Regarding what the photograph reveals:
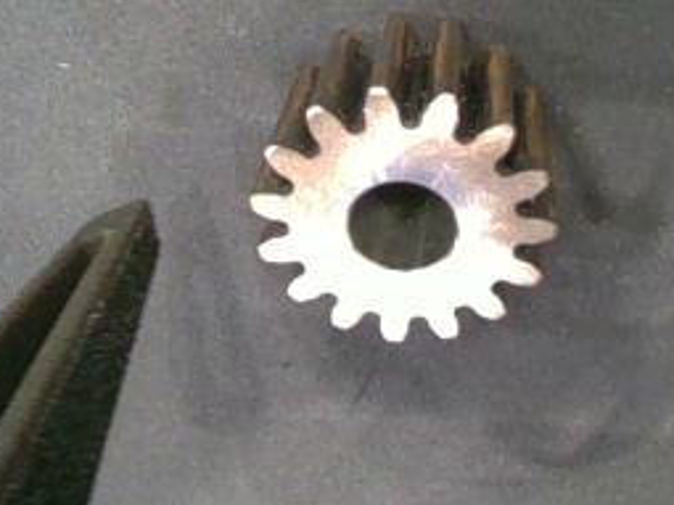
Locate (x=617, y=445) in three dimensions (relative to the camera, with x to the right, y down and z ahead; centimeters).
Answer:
(5.8, 4.0, 17.2)

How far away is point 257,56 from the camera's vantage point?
132 millimetres

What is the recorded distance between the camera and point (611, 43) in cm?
12.2

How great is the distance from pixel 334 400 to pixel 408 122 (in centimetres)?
7.9

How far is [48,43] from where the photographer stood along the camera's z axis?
0.135 m

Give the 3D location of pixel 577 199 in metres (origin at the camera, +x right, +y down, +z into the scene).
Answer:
(0.040, -0.009, 0.139)

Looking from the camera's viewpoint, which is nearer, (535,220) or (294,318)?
(535,220)

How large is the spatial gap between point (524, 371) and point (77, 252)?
0.090 m

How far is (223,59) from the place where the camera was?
132 mm

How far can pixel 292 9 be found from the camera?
126 mm

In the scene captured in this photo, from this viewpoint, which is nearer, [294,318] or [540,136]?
[540,136]

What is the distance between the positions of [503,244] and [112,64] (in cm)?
6.6

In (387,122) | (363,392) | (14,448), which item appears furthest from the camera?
(363,392)

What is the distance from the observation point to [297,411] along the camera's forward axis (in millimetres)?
178

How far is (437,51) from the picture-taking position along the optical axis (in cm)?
11.7

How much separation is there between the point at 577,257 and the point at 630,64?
36 millimetres

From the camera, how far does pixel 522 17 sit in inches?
4.81

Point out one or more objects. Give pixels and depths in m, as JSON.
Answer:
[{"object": "smaller gear", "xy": [405, 220], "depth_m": 0.125}]
